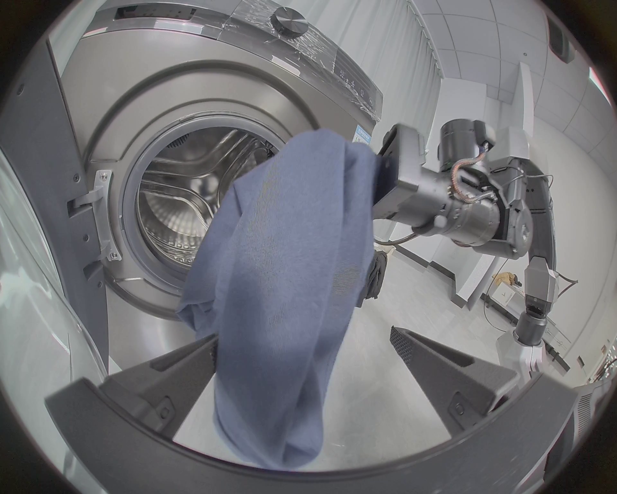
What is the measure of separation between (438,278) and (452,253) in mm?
470

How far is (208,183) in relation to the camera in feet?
1.445

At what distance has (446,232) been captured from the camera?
130 millimetres

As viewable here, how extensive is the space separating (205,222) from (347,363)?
0.734 m

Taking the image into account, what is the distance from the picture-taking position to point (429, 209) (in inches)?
4.59

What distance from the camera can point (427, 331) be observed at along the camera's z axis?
84.3 cm

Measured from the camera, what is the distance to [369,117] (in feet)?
1.042

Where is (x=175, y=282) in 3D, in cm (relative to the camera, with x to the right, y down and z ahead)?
(-23.6, 6.4, 24.7)

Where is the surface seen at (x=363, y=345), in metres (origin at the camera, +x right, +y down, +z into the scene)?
(0.252, 0.448, 0.666)

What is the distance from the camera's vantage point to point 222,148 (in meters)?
0.422

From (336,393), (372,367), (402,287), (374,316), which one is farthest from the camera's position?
(402,287)

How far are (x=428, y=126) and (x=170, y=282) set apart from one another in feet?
9.308

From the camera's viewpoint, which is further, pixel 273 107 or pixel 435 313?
pixel 435 313

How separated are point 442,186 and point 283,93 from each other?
0.858 ft

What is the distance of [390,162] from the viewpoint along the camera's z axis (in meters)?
0.099

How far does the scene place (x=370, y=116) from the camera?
1.030ft

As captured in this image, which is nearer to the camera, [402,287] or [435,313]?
[435,313]

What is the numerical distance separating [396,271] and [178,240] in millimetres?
1800

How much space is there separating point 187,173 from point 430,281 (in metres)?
2.302

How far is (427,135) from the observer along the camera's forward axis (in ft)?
5.589

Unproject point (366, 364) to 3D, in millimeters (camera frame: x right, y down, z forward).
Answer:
(238, 482, 573)

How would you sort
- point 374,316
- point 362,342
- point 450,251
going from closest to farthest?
1. point 362,342
2. point 374,316
3. point 450,251
